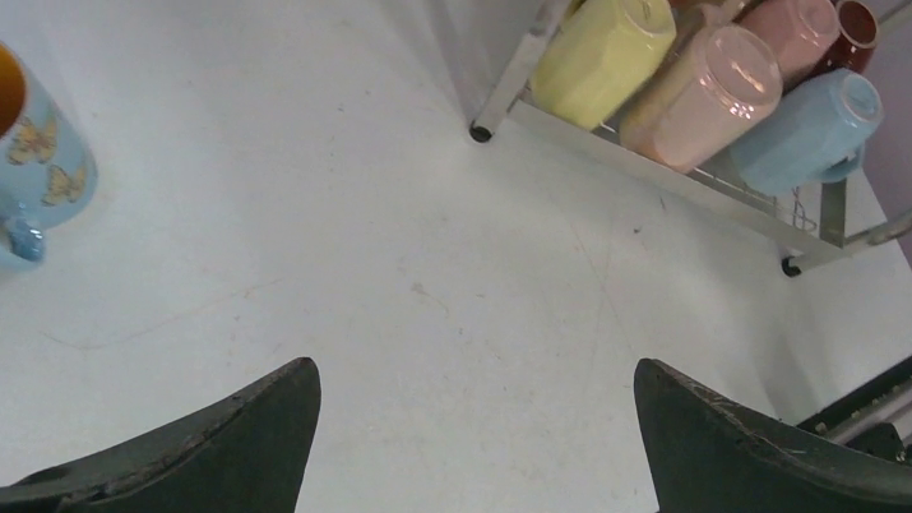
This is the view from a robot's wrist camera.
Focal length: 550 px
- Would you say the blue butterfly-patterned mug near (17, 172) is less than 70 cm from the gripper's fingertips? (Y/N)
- Y
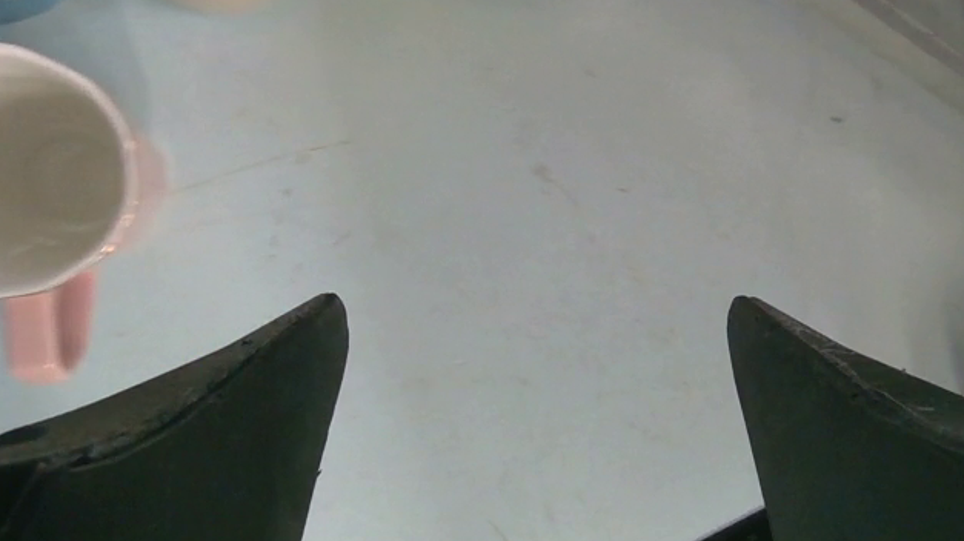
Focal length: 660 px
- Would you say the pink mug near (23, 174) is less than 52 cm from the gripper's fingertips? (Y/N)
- Y
